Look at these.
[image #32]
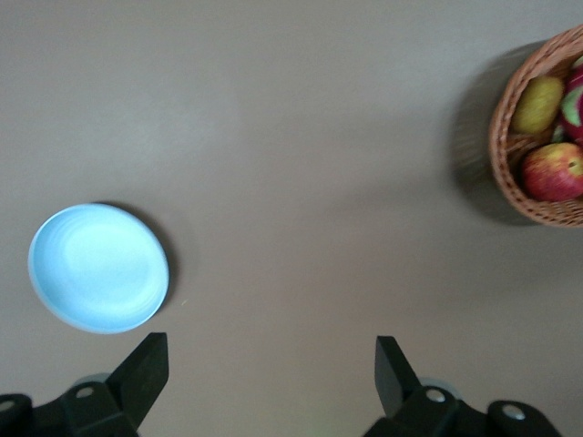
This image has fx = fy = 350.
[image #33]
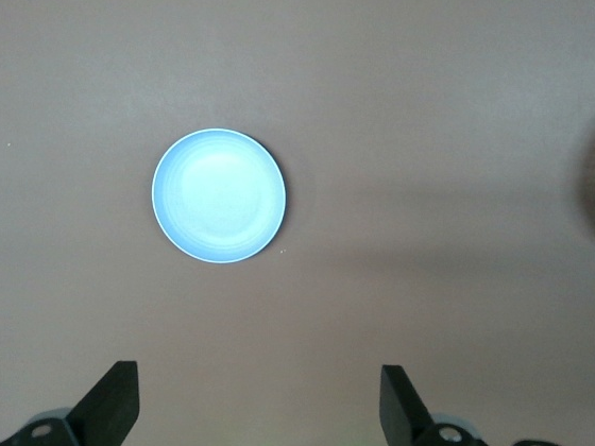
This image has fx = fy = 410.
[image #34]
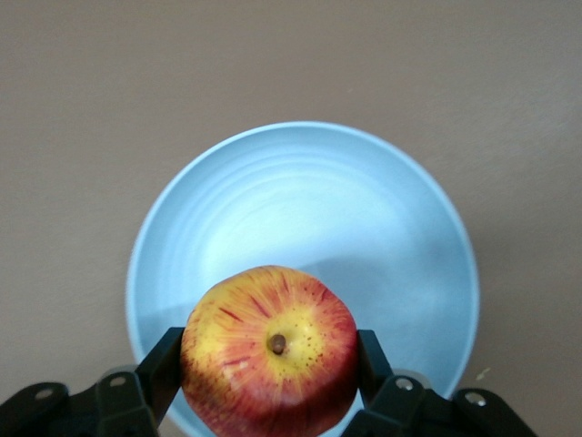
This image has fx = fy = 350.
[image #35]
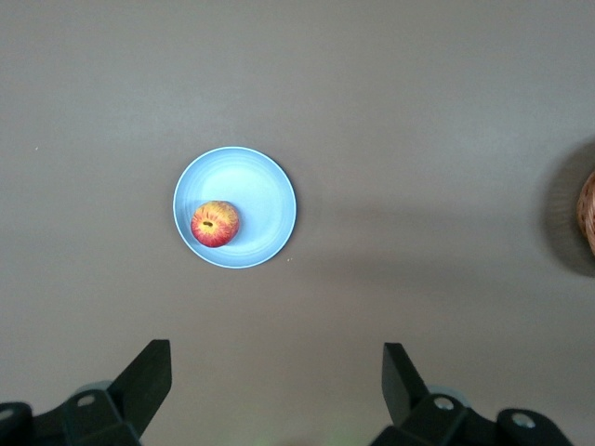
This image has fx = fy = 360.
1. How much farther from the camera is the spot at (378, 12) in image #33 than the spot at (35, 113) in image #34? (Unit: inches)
13.1 inches
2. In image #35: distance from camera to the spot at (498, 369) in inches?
Approximately 26.2 inches
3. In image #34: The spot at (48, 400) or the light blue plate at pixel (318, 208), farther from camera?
The light blue plate at pixel (318, 208)
